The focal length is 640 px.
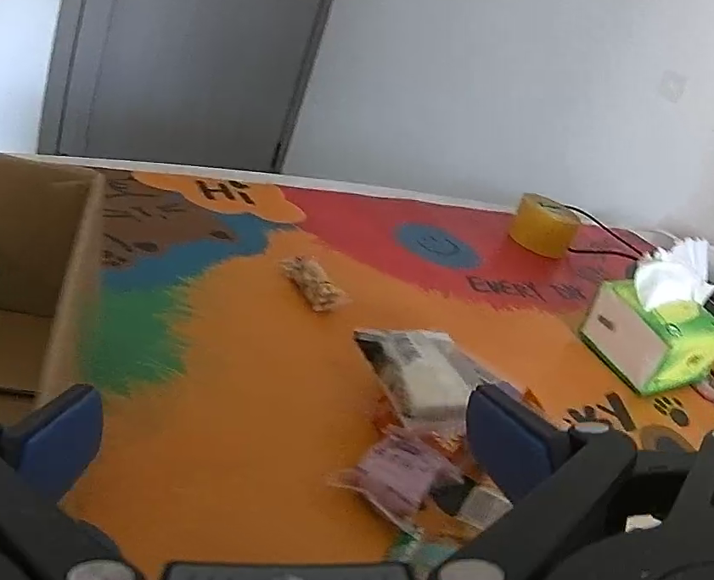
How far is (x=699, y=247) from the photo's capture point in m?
0.545

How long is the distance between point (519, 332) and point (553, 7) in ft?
3.076

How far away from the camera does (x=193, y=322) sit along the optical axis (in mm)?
394

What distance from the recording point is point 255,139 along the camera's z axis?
215.0 cm

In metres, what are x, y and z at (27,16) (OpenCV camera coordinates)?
(-0.948, -0.792, 1.530)

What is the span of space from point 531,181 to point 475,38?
0.394m

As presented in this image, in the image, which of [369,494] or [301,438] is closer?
[369,494]

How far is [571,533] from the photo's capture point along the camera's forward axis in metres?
0.074

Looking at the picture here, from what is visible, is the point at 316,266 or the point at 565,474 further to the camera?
the point at 316,266

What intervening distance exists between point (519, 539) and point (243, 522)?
22.9 cm

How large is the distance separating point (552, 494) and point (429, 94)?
155.1 centimetres

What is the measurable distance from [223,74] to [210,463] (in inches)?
73.58

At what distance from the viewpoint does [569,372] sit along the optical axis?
1.650ft

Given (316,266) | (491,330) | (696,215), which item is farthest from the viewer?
(696,215)

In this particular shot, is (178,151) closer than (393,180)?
No

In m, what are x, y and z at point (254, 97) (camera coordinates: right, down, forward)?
(-0.343, -0.653, 2.057)

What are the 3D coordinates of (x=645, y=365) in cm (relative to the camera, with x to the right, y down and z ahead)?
(24.6, 6.6, 49.6)

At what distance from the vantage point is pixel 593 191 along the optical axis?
3.687ft

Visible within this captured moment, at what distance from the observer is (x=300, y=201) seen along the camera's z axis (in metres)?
0.624

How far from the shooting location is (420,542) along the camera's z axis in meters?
0.285

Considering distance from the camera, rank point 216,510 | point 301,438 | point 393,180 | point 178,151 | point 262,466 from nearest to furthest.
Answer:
point 216,510 < point 262,466 < point 301,438 < point 393,180 < point 178,151

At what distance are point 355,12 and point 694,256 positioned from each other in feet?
5.132

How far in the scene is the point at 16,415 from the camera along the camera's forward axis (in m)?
0.264
